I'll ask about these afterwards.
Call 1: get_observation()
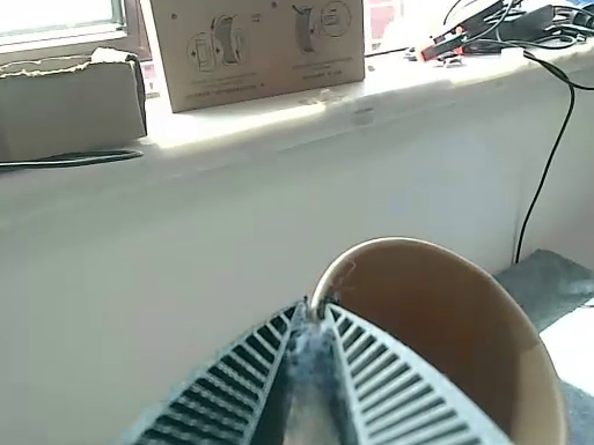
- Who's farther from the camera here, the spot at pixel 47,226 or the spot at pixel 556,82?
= spot at pixel 556,82
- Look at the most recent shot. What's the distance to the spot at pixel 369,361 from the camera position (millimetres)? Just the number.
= 108
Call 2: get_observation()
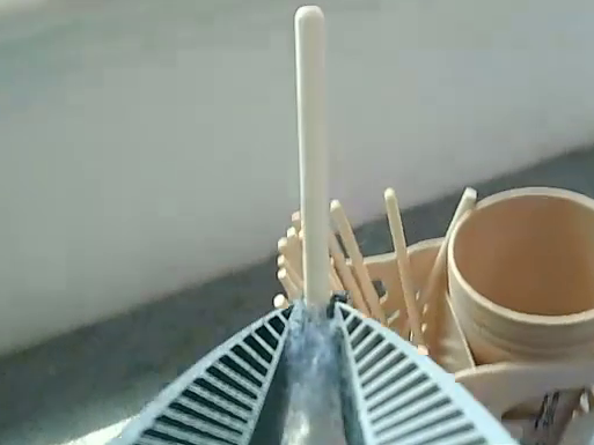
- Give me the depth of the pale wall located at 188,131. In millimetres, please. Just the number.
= 405
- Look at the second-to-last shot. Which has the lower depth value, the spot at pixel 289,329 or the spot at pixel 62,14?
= spot at pixel 289,329
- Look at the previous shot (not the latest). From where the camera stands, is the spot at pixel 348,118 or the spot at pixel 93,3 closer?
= spot at pixel 348,118
